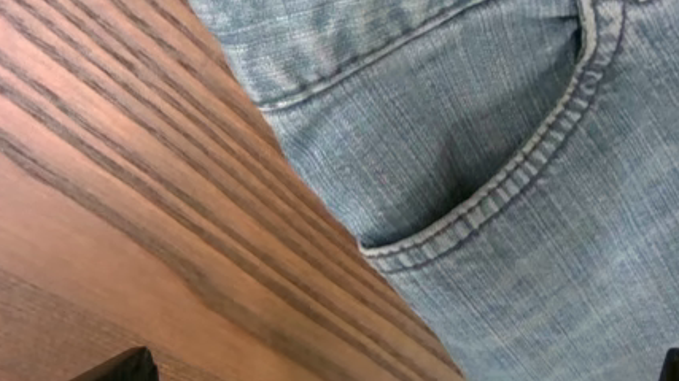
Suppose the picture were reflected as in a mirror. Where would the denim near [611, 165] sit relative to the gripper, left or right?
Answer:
Left
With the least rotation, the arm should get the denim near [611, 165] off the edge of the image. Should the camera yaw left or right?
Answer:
Left
